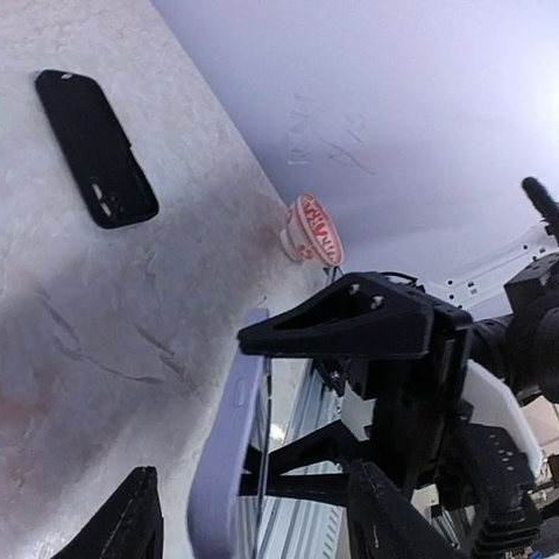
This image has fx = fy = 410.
How distant is the black phone case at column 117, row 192 from the gripper fingertips?
[A] 4 inches
[B] 6 inches
[C] 11 inches
[C]
